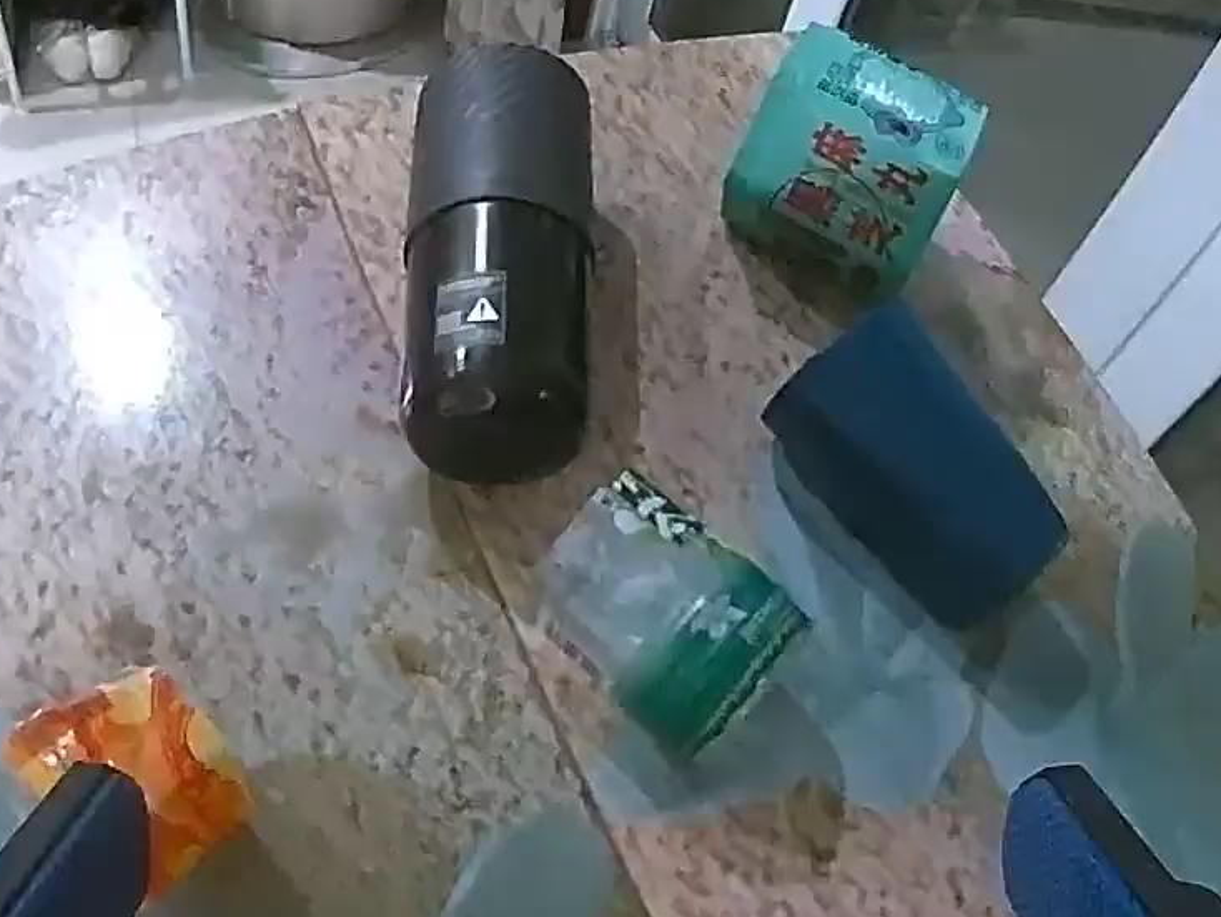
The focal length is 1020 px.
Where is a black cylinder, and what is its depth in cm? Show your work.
Pixel: (494, 268)
Edge pixels: (402, 261), (592, 268)
Span in pixels = sqrt((592 - 402)**2 + (268 - 261)**2) = 190 px
Actual span ~ 7.0 cm
Distance from the camera = focal length * actual span / span in pixels = 1020 * 7.0 / 190 = 37.6 cm
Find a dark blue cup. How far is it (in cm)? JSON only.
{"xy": [924, 463], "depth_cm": 35.9}
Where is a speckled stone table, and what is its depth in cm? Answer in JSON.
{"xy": [84, 443], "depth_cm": 36.6}
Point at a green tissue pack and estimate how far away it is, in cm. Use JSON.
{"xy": [857, 160], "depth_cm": 40.3}
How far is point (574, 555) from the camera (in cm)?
31.7
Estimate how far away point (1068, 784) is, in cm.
10.0
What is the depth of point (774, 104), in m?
0.406
